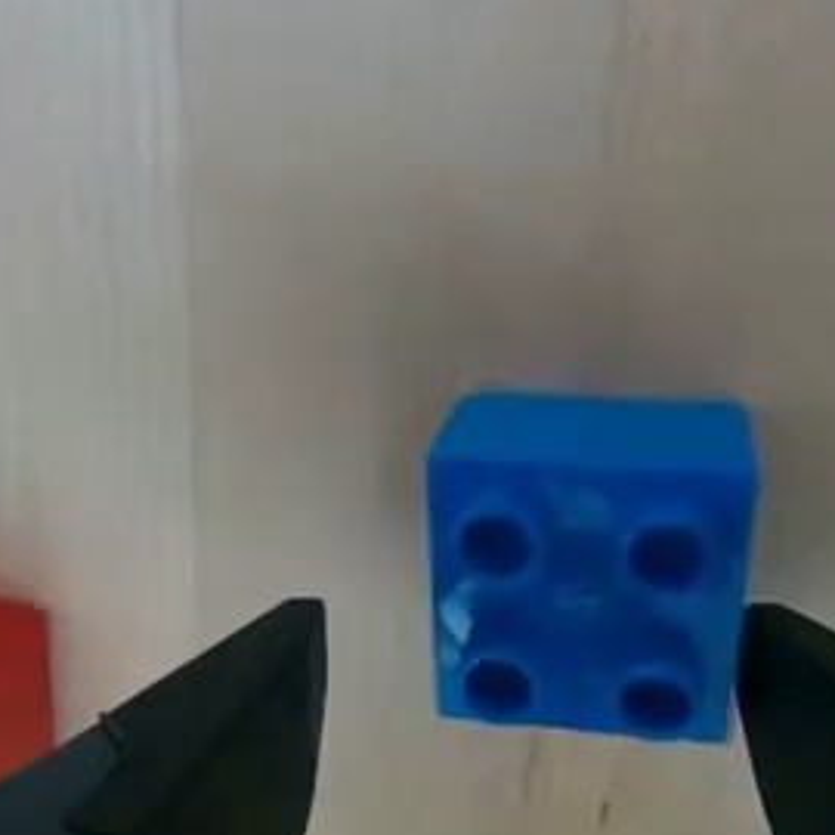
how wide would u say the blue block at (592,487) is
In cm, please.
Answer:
3.0 centimeters
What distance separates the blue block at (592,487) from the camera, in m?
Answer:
0.095 meters
